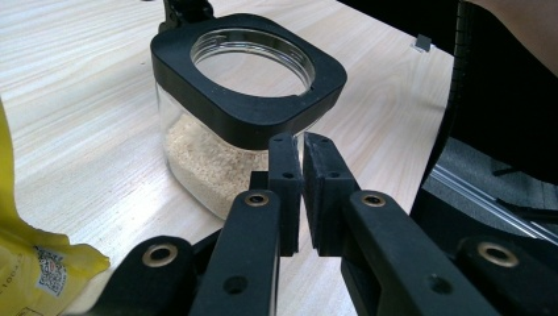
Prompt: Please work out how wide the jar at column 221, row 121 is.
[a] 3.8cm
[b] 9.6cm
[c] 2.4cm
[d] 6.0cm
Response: [b]

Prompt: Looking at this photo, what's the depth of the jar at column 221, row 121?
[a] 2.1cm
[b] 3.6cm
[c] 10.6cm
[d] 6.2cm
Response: [c]

